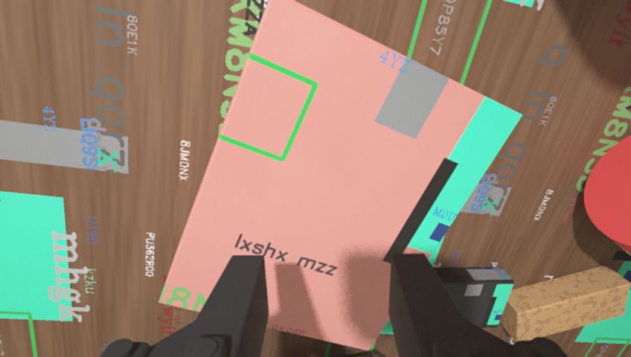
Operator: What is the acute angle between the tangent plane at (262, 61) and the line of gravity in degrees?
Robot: 90
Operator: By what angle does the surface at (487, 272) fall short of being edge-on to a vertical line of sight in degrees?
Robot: 0
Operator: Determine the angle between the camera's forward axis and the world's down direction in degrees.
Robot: 26
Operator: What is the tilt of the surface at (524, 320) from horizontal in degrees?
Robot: 0
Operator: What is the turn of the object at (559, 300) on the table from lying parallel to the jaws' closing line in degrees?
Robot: 10
